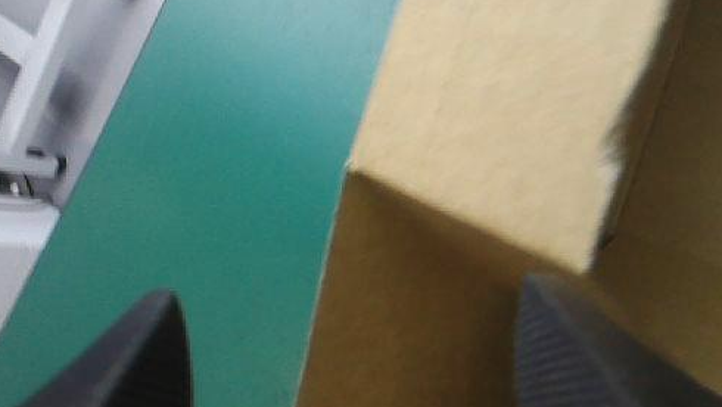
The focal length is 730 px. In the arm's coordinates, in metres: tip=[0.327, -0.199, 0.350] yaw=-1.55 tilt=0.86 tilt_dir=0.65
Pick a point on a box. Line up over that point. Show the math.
Box: at (593, 111)
Spot straight below the gripper: (681, 351)
Error right in the picture ≈ 0.013 m, ignoring height (the point only appears left of the landing spot because of the viewpoint)
Error up in the picture ≈ 0.070 m
Picture right, in the arm's axes = (cos(yaw), sin(yaw)) = (cos(-1.55), sin(-1.55)) = (0.021, -1.000)
Picture up, in the arm's axes = (-sin(yaw), cos(yaw)) = (1.000, 0.021)
Move = error right × picture right + error up × picture up = 0.013 × (0.021, -1.000) + 0.070 × (1.000, 0.021) = (0.070, -0.012) m
Goal = tip + move = (0.327, -0.199) + (0.070, -0.012) = (0.397, -0.211) m
Distance to move = √(0.070² + (-0.012)²) = 0.071 m
Lined up already (within 0.02 m)? 0.071 ≥ 0.02, so no
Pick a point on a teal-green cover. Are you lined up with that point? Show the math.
Teal-green cover: at (207, 195)
Spot straight below the gripper: (681, 351)
Error right in the picture ≈ -0.302 m
Error up in the picture ≈ 0.119 m
Picture right, in the arm's axes = (cos(yaw), sin(yaw)) = (cos(-1.55), sin(-1.55)) = (0.021, -1.000)
Picture up, in the arm's axes = (-sin(yaw), cos(yaw)) = (1.000, 0.021)
Move = error right × picture right + error up × picture up = -0.302 × (0.021, -1.000) + 0.119 × (1.000, 0.021) = (0.113, 0.304) m
Goal = tip + move = (0.327, -0.199) + (0.113, 0.304) = (0.440, 0.105) m
Distance to move = √(0.113² + 0.304²) = 0.324 m
Lined up (within 0.02 m)? 0.324 ≥ 0.02, so no
